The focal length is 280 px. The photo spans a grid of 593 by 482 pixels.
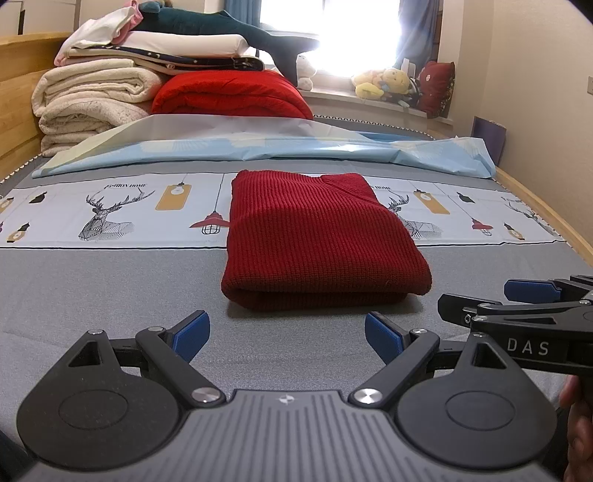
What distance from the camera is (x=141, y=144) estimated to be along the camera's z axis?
0.761 meters

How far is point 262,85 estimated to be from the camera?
806mm

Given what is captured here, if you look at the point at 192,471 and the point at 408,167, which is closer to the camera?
the point at 192,471

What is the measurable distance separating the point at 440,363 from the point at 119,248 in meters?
0.469

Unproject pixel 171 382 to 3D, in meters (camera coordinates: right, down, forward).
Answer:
(-0.032, 0.037, 0.063)

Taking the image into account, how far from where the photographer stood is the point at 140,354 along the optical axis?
0.083 m

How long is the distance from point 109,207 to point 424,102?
5.534 feet

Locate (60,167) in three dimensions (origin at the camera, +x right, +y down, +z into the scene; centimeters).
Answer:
(-76.7, -26.7, 65.8)

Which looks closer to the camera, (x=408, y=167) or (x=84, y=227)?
(x=84, y=227)

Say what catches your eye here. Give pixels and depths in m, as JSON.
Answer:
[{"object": "red quilt", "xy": [230, 92], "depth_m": 0.792}, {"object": "pale blue cover", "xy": [259, 148], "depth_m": 0.808}, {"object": "plush shark", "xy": [222, 26], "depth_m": 0.829}, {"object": "dark red knitted sweater", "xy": [318, 237], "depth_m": 0.328}, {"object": "printed sheet", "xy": [111, 211], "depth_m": 0.493}]

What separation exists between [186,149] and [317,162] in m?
0.398

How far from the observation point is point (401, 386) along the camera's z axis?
62 millimetres

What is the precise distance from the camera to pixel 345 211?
359 mm

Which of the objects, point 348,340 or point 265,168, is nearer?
point 348,340

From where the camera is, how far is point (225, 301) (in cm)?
34.0

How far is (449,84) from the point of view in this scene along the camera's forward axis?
1.211 m

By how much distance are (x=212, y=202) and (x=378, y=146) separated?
67.1cm

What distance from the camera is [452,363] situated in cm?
8.2
